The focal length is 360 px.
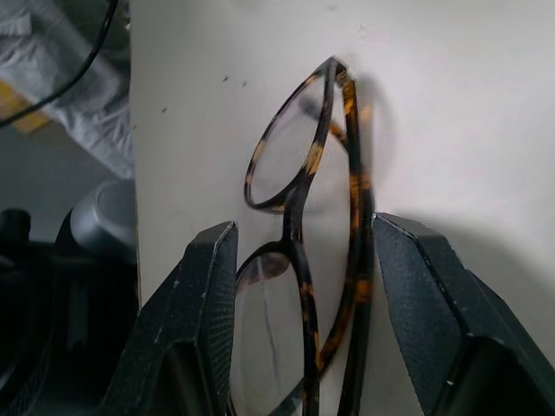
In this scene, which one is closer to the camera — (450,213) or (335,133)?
(450,213)

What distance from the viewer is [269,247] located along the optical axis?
4.92 inches

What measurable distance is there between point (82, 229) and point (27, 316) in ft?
0.362

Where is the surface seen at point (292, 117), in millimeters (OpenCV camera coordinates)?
(6, -36, 143)

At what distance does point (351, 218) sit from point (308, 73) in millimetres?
71

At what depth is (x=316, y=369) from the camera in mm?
93

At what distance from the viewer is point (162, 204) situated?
0.532ft

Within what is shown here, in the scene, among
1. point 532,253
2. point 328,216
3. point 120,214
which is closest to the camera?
point 532,253

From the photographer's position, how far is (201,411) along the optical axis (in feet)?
0.218

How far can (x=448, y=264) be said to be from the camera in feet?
0.233

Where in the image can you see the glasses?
(354, 212)

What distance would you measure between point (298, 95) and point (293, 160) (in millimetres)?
31

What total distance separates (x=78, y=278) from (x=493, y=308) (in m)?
0.296

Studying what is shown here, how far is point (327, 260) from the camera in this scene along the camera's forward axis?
0.111m

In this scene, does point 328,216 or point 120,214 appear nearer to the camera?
point 328,216

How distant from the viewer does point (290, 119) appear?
143 mm

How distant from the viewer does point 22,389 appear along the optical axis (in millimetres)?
215

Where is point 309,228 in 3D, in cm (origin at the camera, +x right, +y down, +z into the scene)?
(1.1, 0.7, 11.9)
